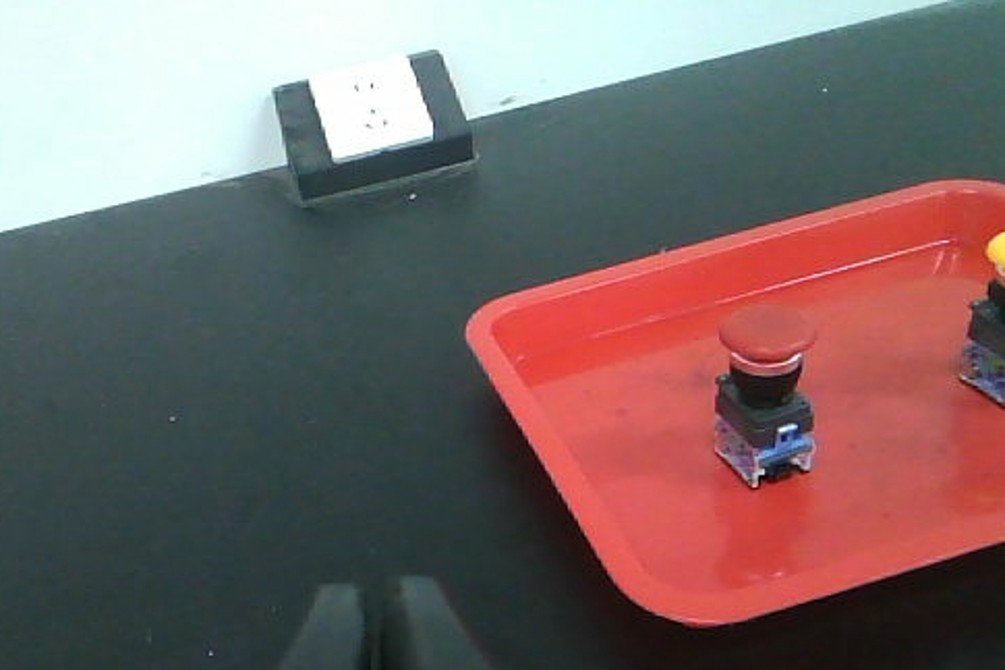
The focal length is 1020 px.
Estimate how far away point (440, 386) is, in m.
0.577
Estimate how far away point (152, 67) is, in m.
0.830
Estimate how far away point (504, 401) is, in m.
0.504
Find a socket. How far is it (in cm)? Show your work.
Location: (365, 127)
Edges: (286, 145), (459, 105)
Size in pixels = sqrt((459 - 286)**2 + (145 - 105)**2) = 178 px
Actual size ~ 14.5 cm
Distance from the camera = focal length * actual size / size in pixels = 1020 * 14.5 / 178 = 83.1 cm
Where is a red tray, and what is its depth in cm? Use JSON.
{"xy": [604, 361], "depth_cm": 56.6}
